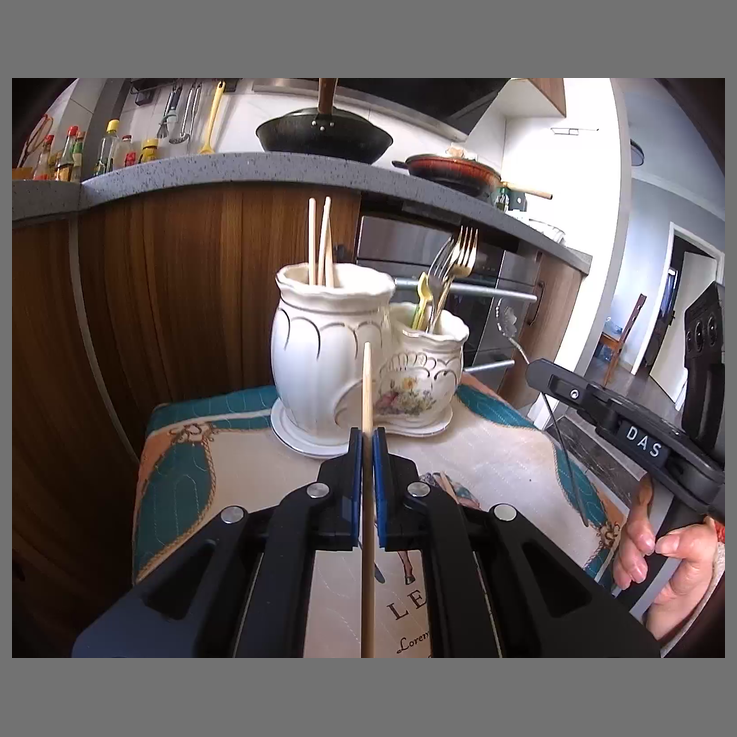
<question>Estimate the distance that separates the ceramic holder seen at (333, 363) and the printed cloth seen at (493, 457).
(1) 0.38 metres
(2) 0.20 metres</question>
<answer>(2)</answer>
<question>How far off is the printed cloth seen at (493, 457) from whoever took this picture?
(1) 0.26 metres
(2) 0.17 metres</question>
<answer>(1)</answer>
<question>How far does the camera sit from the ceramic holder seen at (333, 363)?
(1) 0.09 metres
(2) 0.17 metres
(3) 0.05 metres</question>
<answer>(2)</answer>
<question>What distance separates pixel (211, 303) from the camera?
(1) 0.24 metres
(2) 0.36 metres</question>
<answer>(2)</answer>
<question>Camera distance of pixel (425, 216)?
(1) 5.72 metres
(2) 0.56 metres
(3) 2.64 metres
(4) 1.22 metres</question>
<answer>(2)</answer>
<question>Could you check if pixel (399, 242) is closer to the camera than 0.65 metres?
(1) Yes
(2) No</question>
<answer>(1)</answer>
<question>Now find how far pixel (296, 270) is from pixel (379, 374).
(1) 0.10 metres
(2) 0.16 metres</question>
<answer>(1)</answer>
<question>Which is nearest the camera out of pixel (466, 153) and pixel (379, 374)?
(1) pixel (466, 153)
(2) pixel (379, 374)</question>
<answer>(2)</answer>
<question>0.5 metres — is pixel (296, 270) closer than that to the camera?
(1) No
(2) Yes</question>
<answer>(2)</answer>
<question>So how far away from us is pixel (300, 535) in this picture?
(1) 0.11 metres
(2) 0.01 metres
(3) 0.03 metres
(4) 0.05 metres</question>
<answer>(4)</answer>
